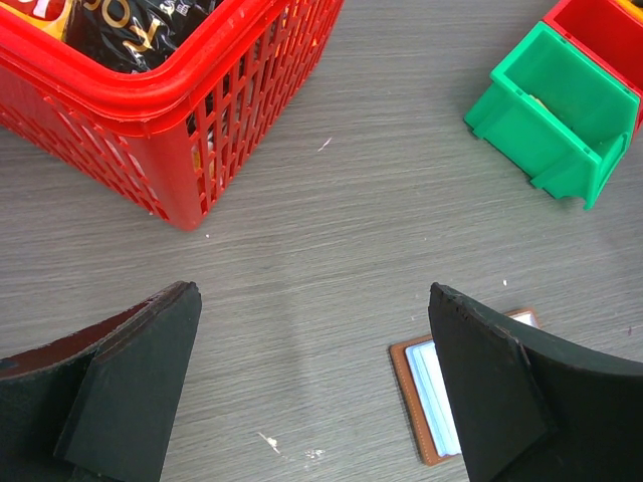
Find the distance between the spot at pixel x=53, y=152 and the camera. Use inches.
13.2 inches.
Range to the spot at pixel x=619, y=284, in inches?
17.2 inches.
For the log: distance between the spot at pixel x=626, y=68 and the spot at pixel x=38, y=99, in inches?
25.6 inches.
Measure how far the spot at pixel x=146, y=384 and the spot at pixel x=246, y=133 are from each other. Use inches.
9.6 inches.
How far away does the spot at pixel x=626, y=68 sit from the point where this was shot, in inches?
20.3 inches.
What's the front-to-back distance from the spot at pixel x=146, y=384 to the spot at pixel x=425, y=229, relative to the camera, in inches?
12.2 inches.
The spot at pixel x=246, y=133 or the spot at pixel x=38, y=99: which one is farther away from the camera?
The spot at pixel x=246, y=133.
